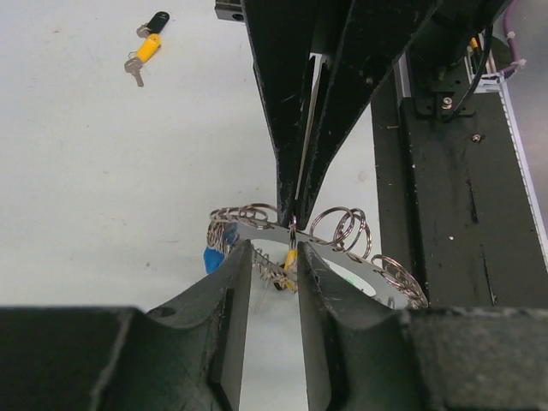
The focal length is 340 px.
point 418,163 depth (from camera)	0.389 meters
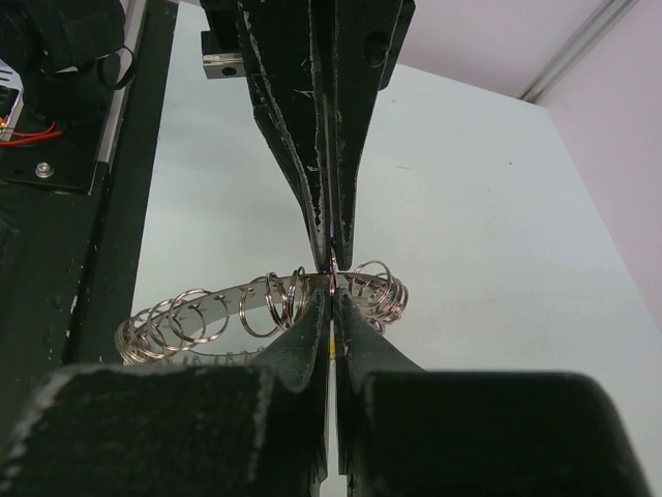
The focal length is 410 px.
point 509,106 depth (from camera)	0.760 meters
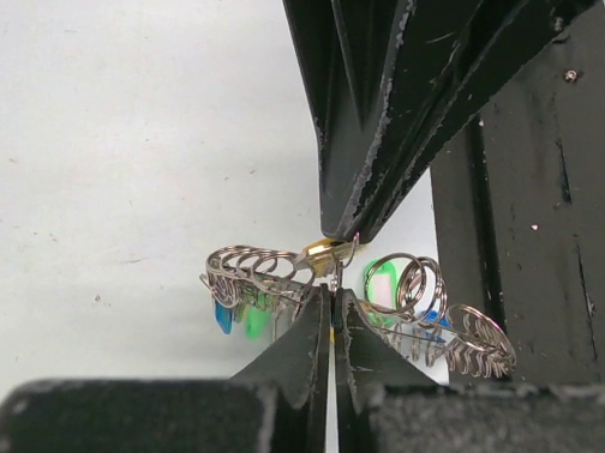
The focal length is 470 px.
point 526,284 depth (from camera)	0.326 meters
